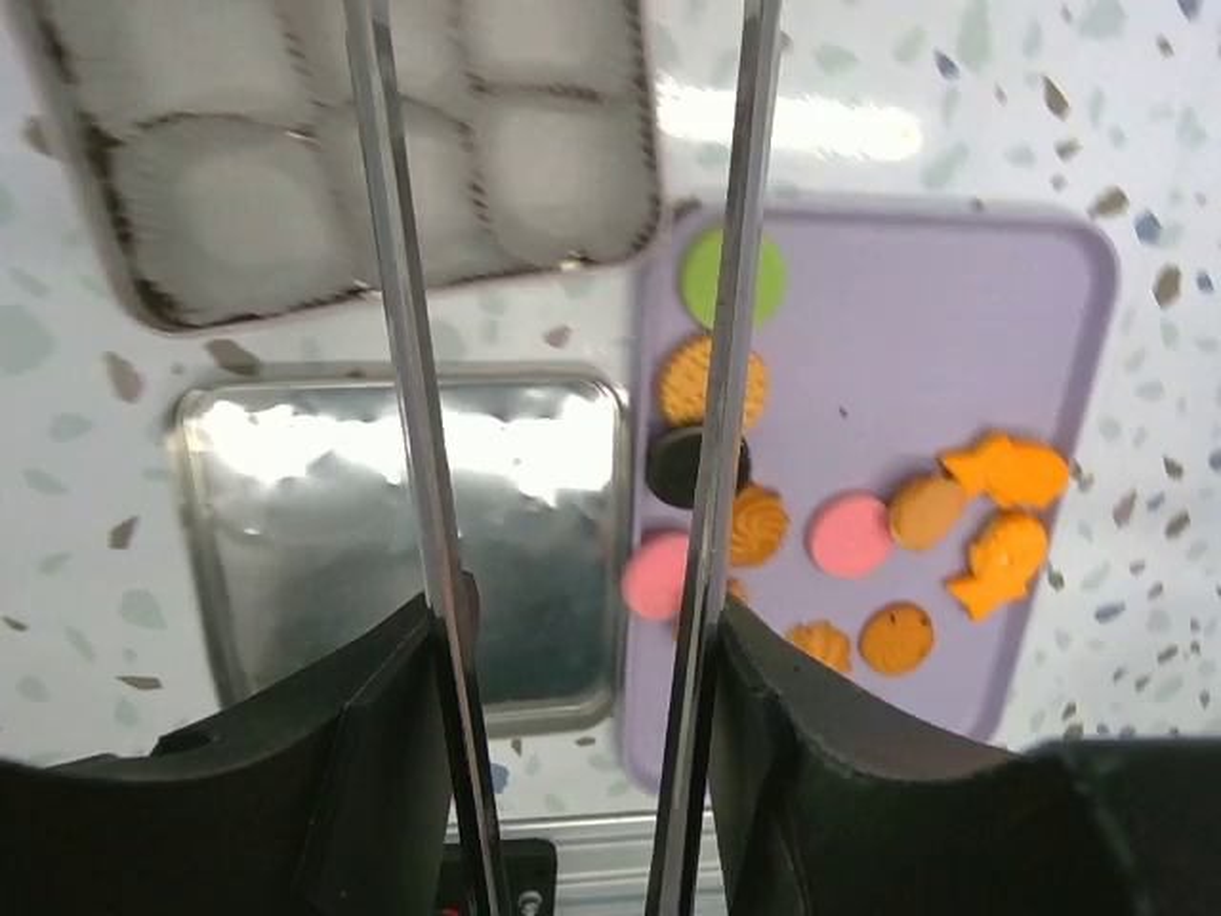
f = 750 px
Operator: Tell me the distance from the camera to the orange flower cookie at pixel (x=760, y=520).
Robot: About 346 mm
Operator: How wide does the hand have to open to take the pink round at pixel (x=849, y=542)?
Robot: About 42 mm
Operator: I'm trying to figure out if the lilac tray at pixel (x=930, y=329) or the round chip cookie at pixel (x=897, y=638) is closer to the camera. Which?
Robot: The lilac tray
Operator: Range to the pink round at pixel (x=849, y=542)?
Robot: About 364 mm
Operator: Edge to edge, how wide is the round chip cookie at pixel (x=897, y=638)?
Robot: About 40 mm
